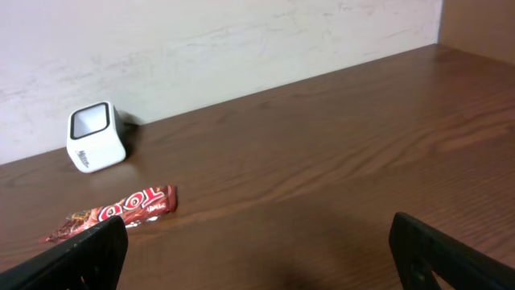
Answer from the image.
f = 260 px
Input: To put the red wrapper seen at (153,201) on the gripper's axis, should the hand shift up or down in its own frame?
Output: down
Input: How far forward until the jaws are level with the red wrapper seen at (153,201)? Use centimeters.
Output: 20.4cm
